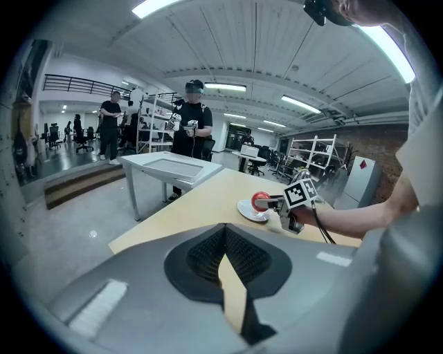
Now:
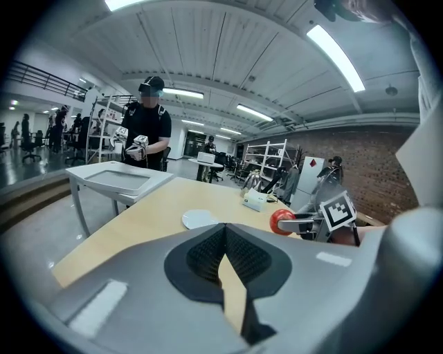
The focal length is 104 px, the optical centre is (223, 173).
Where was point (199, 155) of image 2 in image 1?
[243, 148]
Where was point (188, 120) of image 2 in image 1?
[230, 113]
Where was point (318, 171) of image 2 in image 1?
[368, 174]
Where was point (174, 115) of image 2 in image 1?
[216, 109]
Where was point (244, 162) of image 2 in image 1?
[288, 158]
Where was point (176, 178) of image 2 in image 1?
[225, 169]
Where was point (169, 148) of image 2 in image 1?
[213, 141]
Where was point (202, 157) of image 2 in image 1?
[245, 150]
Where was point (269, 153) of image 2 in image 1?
[316, 149]
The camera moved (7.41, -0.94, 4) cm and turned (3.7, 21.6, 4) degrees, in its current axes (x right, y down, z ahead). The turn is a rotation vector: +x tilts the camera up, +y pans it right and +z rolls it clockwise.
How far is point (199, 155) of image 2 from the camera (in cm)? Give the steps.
In image 1: (243, 148)
Lens distortion: small
With the camera's turn undone = (243, 148) rotated by (-3.7, -21.6, -4) degrees = (202, 155)
Parallax in x = 202 - 199 = 3 px, too small to triangulate
Depth: about 267.3 cm
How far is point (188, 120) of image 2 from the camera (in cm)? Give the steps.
In image 1: (230, 113)
Lens distortion: too large to triangulate
Depth: about 493.9 cm
